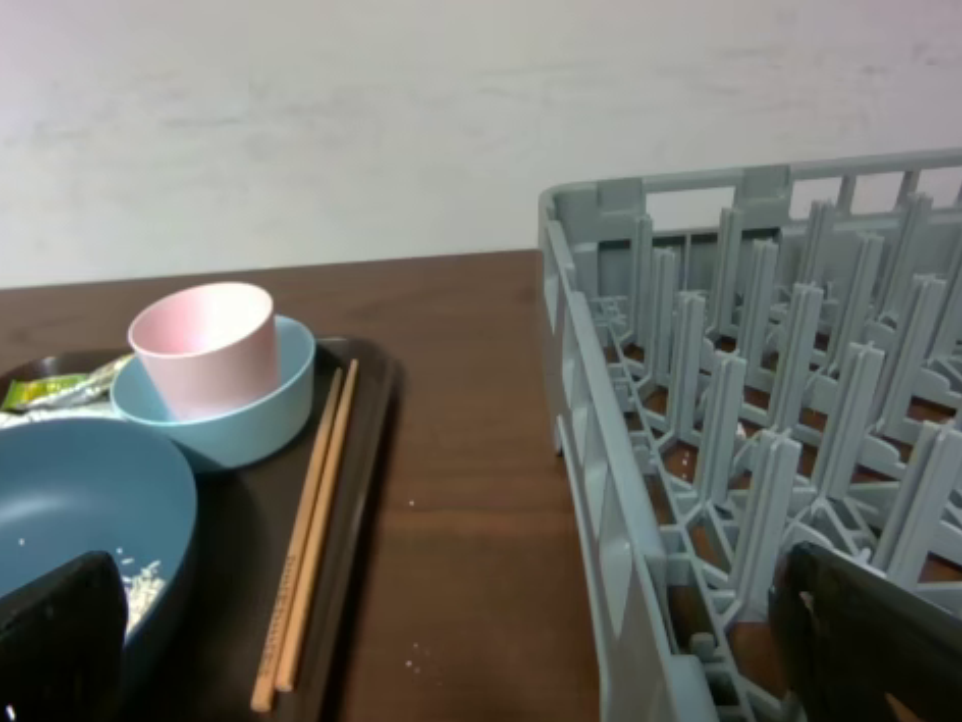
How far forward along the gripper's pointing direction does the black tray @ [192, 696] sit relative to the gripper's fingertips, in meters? 0.112 m
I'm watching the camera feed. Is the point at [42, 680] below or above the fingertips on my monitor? below
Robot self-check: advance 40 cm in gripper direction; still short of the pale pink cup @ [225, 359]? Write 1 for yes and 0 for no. 0
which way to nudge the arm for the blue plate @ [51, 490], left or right left
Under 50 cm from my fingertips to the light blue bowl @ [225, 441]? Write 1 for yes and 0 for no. 1
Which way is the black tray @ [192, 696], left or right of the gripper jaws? left
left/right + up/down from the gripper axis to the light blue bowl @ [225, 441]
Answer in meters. 0.118 m to the left, 0.117 m down
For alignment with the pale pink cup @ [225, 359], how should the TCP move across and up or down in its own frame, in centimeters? 11.0 cm to the left, 6.6 cm down
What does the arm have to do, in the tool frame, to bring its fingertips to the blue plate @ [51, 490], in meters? 0.208 m to the left, 0.136 m down, 0.218 m forward
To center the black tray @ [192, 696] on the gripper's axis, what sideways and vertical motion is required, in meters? 0.099 m to the left, 0.159 m down
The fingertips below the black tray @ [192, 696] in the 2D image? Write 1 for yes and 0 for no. 0
